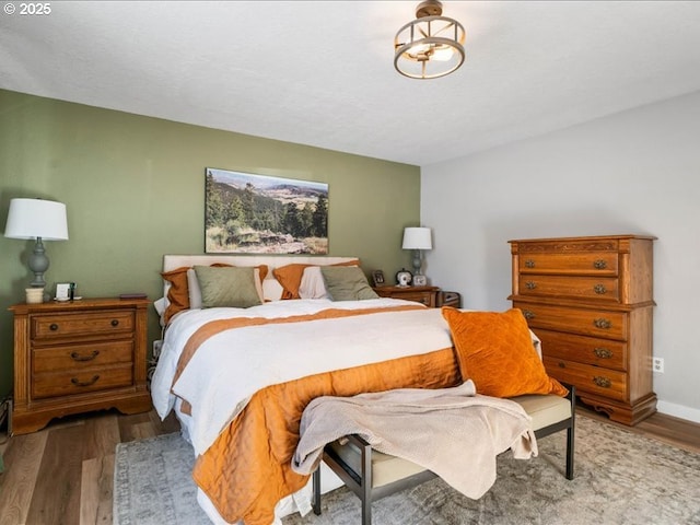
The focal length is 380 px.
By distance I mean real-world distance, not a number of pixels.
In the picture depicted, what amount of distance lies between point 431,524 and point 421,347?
0.79 metres

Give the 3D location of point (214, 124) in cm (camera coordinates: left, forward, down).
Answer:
(124, 346, -127)

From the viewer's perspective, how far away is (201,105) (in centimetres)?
302

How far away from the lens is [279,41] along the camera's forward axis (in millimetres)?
2117

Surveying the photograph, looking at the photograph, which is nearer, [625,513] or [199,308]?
[625,513]

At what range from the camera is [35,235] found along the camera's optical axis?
2.56m

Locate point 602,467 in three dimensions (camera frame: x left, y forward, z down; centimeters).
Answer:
(-139, 208, 113)

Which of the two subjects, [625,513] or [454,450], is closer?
[454,450]

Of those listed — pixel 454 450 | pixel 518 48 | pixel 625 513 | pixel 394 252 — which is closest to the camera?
pixel 454 450

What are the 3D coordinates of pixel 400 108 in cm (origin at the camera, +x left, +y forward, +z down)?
(-42, 309, -126)

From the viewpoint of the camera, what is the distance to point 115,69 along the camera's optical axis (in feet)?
8.00

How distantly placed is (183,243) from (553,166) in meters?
3.56

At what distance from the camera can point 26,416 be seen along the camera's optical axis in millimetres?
2467

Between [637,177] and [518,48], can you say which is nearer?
[518,48]

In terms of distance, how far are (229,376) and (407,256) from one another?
3651 millimetres

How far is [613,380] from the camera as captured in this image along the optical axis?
9.02ft

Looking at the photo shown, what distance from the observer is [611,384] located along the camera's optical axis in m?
2.75

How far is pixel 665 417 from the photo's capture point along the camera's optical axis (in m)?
2.82

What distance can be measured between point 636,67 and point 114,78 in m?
3.42

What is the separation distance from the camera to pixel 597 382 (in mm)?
2832

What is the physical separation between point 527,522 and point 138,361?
8.82 feet

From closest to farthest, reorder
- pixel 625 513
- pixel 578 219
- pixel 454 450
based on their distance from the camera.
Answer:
pixel 454 450, pixel 625 513, pixel 578 219

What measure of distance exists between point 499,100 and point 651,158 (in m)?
1.30
